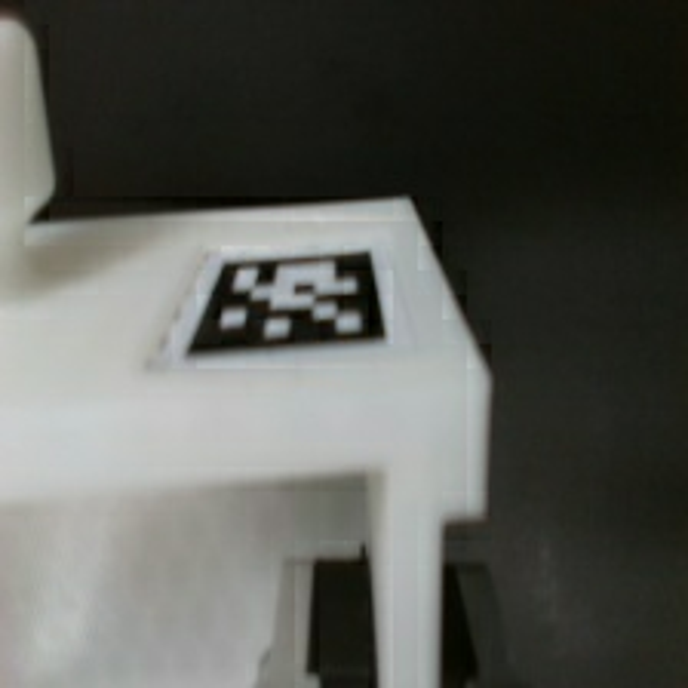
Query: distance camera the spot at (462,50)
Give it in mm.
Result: Approximately 89 mm.
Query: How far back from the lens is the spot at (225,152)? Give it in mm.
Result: It's about 92 mm away.
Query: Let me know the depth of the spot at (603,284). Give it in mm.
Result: Approximately 98 mm.
